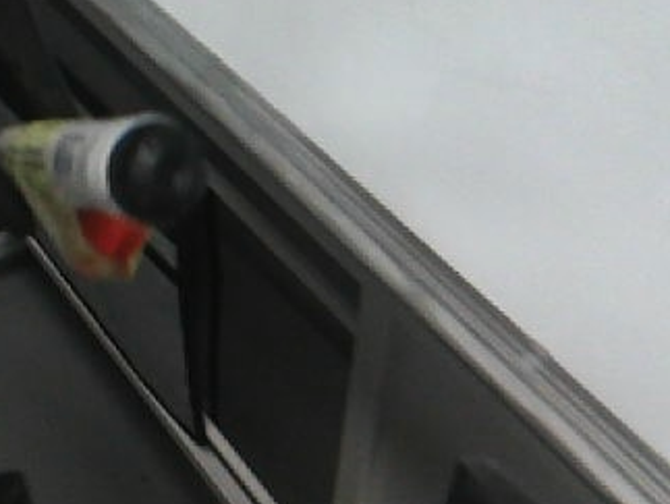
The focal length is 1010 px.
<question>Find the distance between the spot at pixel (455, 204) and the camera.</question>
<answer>around 0.335 m</answer>
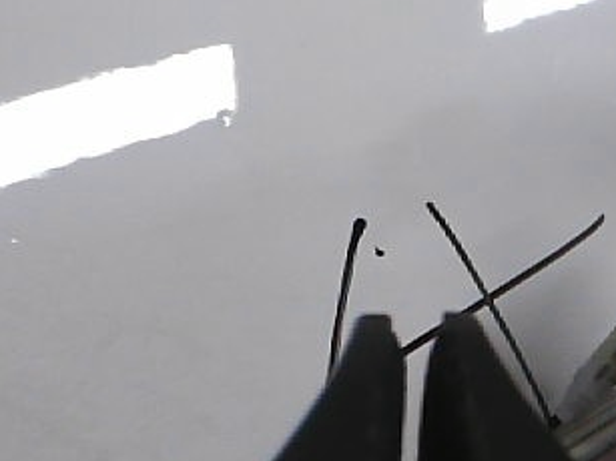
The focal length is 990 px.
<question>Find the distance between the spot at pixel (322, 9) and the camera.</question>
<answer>around 0.478 m</answer>
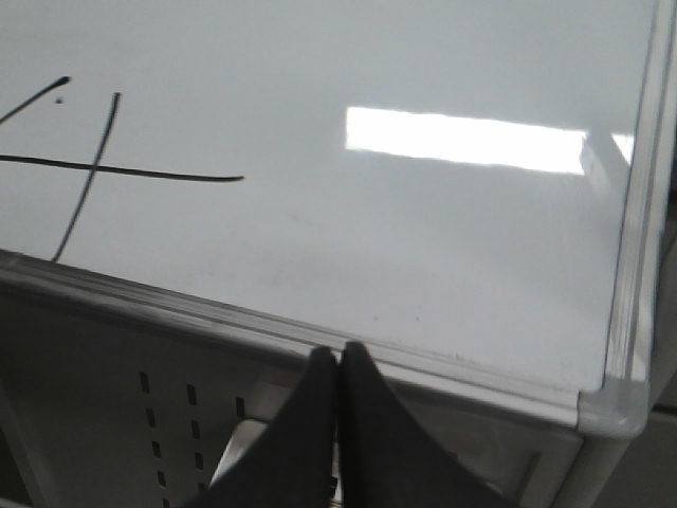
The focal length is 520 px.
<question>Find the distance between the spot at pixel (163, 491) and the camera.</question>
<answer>around 0.482 m</answer>
